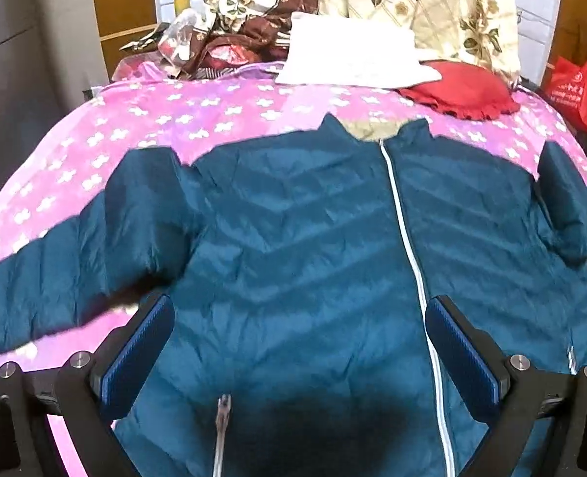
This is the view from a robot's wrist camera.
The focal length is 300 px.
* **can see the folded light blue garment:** no
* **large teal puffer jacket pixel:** (303,247)
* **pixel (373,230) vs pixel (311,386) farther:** pixel (373,230)
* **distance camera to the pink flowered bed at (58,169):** 18.0 inches
